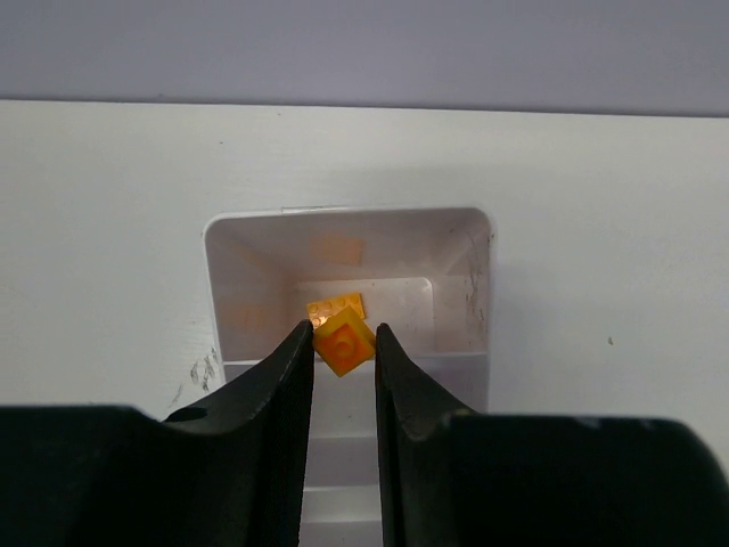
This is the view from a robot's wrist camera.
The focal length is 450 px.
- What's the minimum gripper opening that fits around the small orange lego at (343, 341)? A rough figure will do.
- 17 mm
